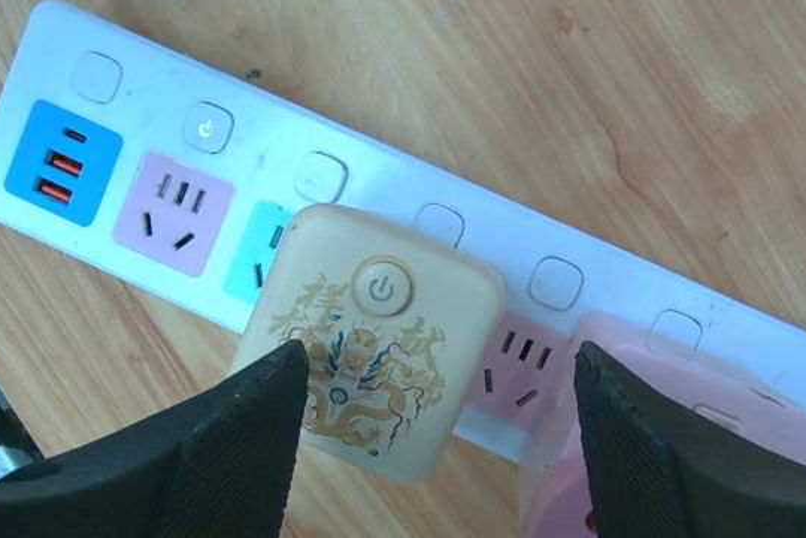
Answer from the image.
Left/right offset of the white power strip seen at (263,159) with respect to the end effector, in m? left: 0.061 m
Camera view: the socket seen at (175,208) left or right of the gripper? left
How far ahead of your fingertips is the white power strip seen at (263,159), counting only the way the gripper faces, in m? 0.083 m
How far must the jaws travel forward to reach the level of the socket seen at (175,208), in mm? 72 mm
